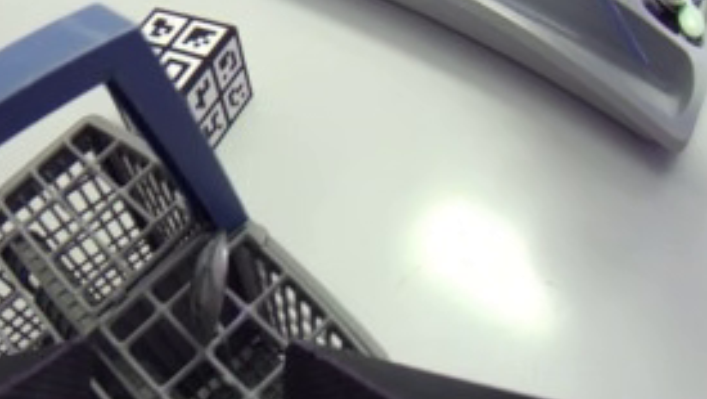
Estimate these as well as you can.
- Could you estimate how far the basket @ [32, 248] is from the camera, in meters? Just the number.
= 0.177
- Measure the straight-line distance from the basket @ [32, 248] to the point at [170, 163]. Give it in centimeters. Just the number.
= 7.7
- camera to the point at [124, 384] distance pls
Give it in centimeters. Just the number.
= 15.1
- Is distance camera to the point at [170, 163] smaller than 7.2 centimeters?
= No
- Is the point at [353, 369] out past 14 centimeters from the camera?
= No
